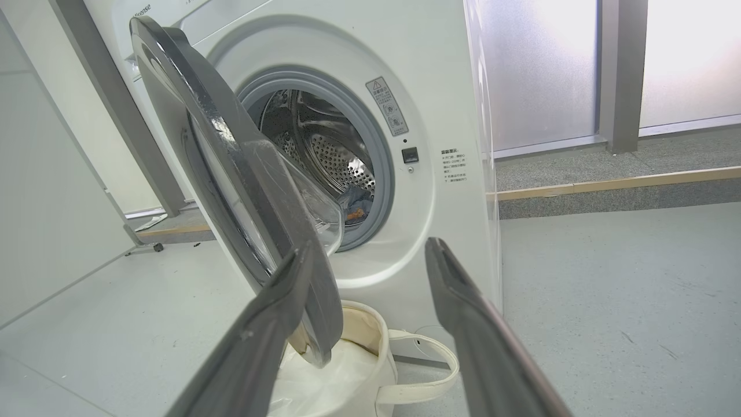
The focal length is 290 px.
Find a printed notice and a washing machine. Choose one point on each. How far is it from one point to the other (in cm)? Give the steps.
Printed notice: pixel (377, 86), depth ≈ 39.8 cm
Washing machine: pixel (351, 76), depth ≈ 40.6 cm
Offset in the image plane ≈ 4.1 cm
Depth offset = 40.6 - 39.8 = 0.8 cm
Total distance = sqrt(offset in the image plane^2 + depth offset^2) = sqrt(4.1^2 + 0.8^2) = 4.2 cm
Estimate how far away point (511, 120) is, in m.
1.220
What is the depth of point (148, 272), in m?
1.705
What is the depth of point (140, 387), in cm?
83.9
